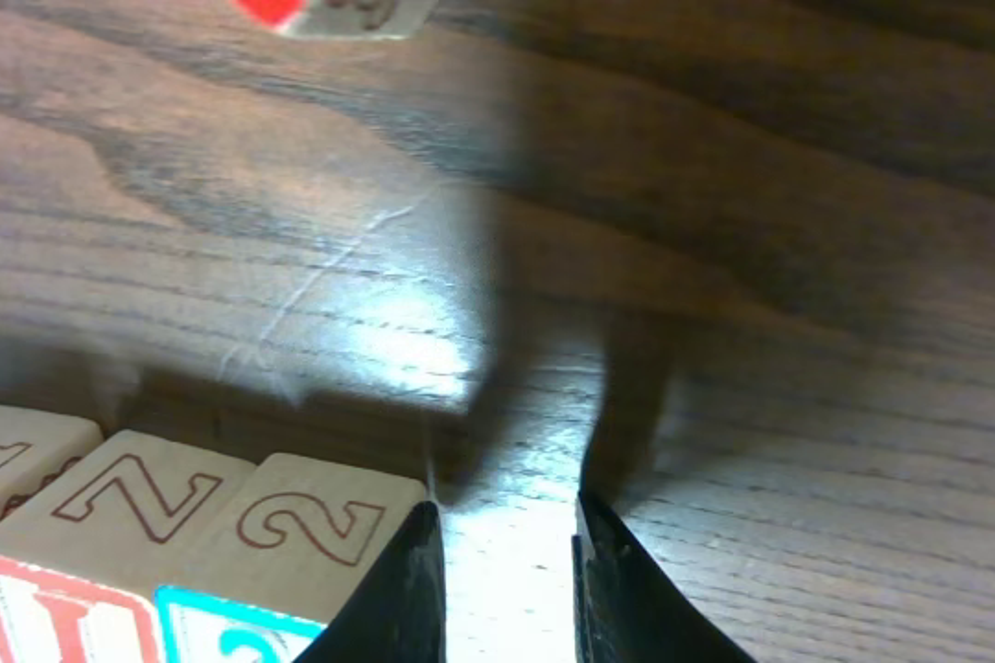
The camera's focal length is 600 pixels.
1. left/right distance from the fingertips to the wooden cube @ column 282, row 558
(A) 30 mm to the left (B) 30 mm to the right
(A)
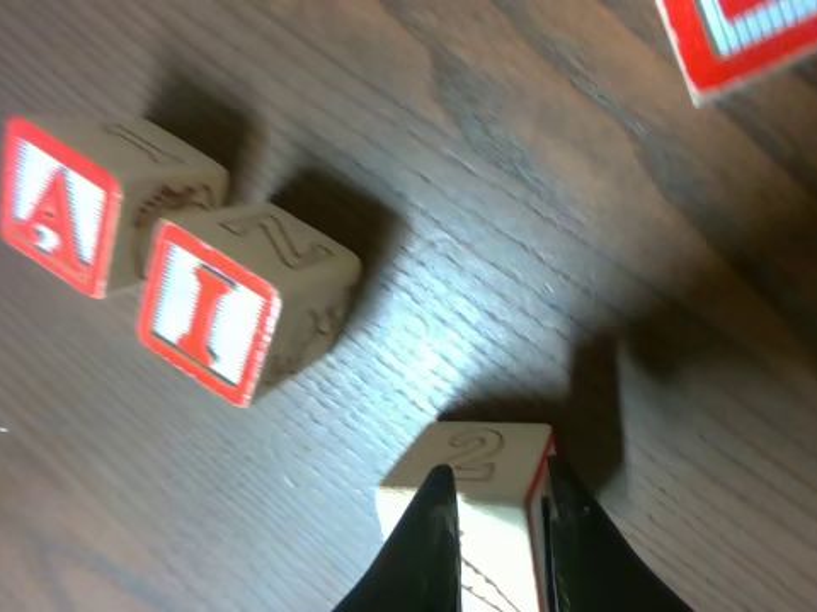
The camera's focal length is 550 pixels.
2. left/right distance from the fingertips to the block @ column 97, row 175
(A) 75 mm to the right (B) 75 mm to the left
(B)
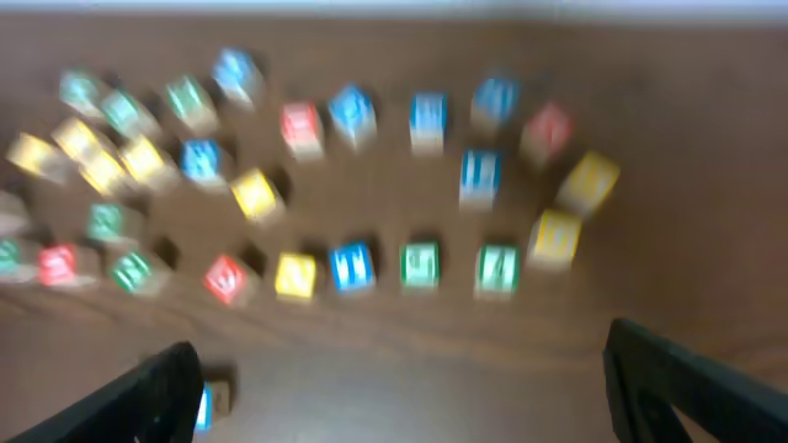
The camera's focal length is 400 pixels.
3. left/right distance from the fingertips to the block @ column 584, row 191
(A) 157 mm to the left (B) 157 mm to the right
(B)
